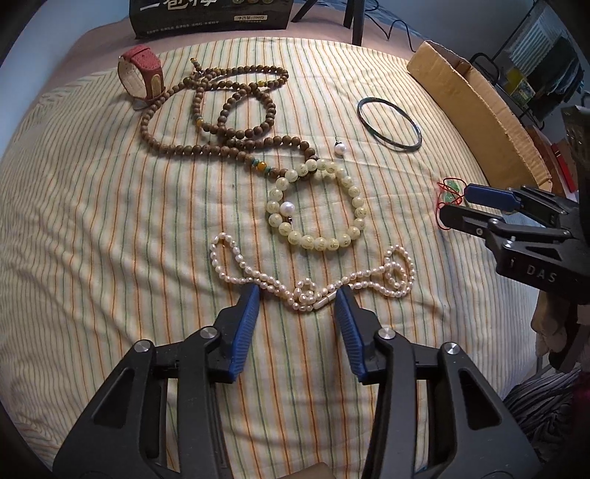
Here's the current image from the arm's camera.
Distance from camera: which is greater, the spot at pixel <295, 261> or the spot at pixel <472, 176>?
The spot at pixel <472, 176> is more distant.
Let me know the depth of the spot at pixel <402, 181>.
161 millimeters, roughly.
What depth does the camera see the spot at pixel <478, 181> at?
The depth is 193 millimeters.
What distance separates the spot at pixel <243, 150> from the camera?
The camera is 143 millimeters from the spot at pixel <243, 150>.
So which is further, the spot at pixel <117, 261> or the spot at pixel <120, 131>?
the spot at pixel <120, 131>
Checking: how far is the spot at pixel <295, 261> from the spot at pixel <478, 181>?
232 millimeters or so.
